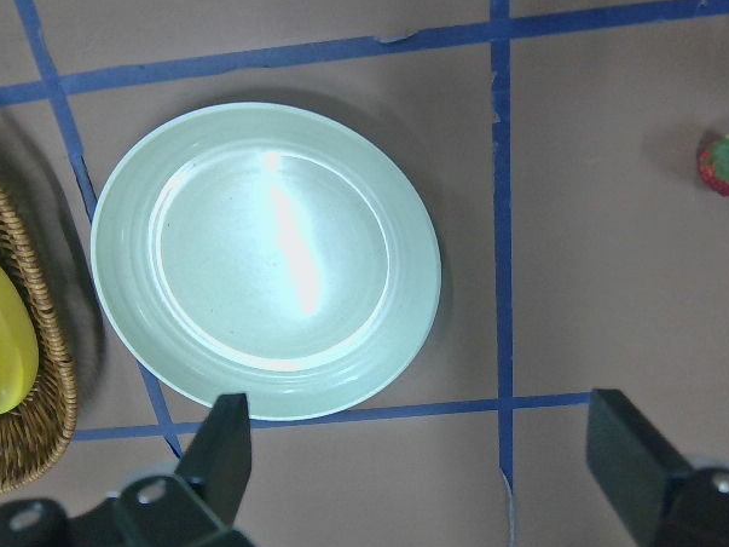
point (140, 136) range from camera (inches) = 12.4
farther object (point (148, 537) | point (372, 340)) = point (372, 340)
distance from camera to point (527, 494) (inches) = 16.5
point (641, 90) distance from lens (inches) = 11.5
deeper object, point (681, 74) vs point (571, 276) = point (571, 276)
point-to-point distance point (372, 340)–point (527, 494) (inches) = 7.2
